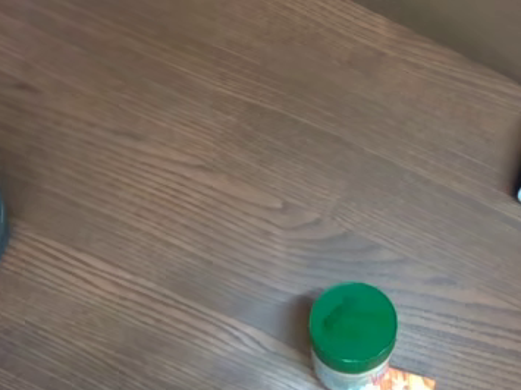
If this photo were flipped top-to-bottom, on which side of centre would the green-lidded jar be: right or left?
Right
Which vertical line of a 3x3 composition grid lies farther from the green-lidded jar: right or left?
Left
